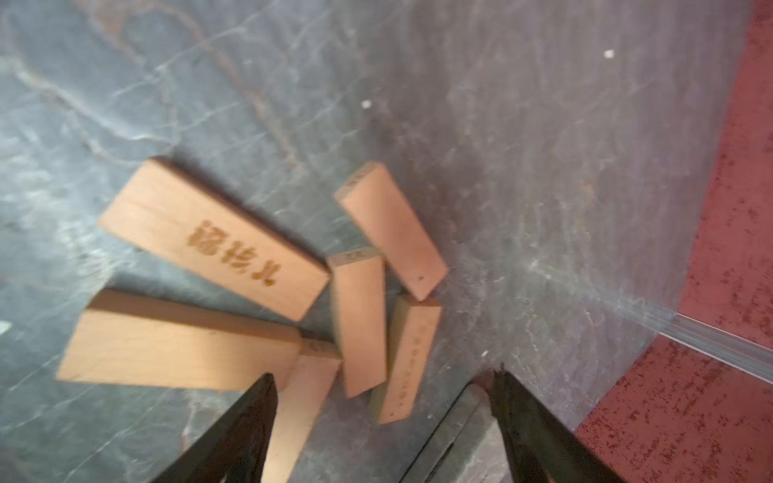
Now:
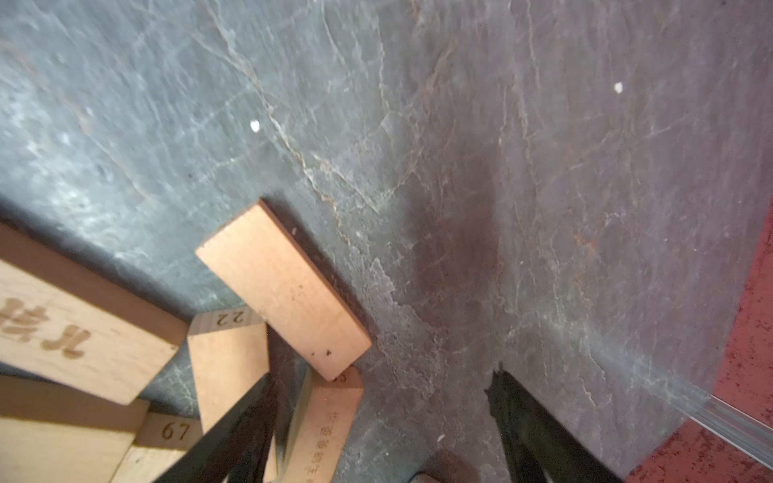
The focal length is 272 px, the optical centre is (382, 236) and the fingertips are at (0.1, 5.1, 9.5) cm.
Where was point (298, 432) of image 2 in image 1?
[399, 343]
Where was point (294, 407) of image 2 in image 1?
[388, 329]
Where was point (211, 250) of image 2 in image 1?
[352, 199]
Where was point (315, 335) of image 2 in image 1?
[414, 264]
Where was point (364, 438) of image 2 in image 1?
[433, 355]
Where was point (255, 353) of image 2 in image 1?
[377, 279]
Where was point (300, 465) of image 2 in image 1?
[401, 370]
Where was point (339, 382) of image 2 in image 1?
[426, 303]
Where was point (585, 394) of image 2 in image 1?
[585, 314]
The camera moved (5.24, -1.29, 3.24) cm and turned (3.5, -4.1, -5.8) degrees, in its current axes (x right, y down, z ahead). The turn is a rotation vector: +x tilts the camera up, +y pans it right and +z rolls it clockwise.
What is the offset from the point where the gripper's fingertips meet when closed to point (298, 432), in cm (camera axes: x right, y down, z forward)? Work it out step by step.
Same point in image 1: (399, 343)
Lens distortion: small
With the camera's turn undone = (399, 343) rotated by (-3.5, 4.1, 5.8) degrees = (407, 366)
Disparity in x = 407 - 298 = 109 px
Pixels from centre = 407 - 382 = 25 px
Depth = (focal length · move right - pixels from centre · move ahead) / disparity = (272 · 5.24 - 25 · 3.24) / 109 = (1425.28 - 81) / 109 = 1344.28 / 109 = 12.3 cm
Right of the camera ≈ -3.8 cm
Down from the camera ≈ 8.3 cm
From the fingertips = (right, down, depth) - fingertips = (-3.8, 8.3, 12.3) - (0.1, 5.1, 9.5) = (-3.9, 3.2, 2.8) cm
Between the fingers? no
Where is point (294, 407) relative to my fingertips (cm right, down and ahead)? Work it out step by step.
Same point in image 1: (388, 329)
Lens distortion: small
With the camera's turn undone = (388, 329) rotated by (-3.5, 4.1, 5.8) degrees = (397, 349)
Disparity in x = 397 - 294 = 103 px
Pixels from centre = 397 - 382 = 15 px
Depth = (focal length · move right - pixels from centre · move ahead) / disparity = (272 · 5.24 - 15 · 3.24) / 103 = (1425.28 - 48.6) / 103 = 1376.68 / 103 = 13.4 cm
Right of the camera ≈ -4.3 cm
Down from the camera ≈ 7.8 cm
From the fingertips = (right, down, depth) - fingertips = (-4.3, 7.8, 13.4) - (0.1, 5.1, 9.5) = (-4.4, 2.7, 3.9) cm
Between the fingers? no
